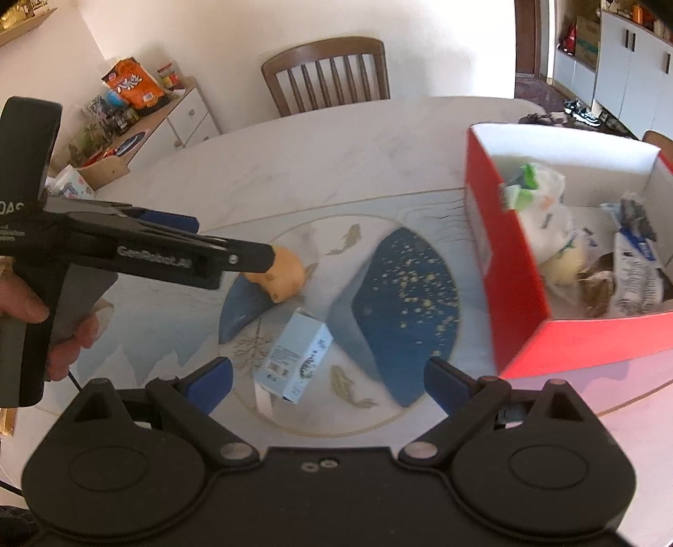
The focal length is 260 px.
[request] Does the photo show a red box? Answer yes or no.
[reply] Yes
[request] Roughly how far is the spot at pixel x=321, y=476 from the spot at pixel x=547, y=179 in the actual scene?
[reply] About 29.2 centimeters, straight-line.
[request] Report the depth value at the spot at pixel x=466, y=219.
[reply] That's 27.1 centimeters.
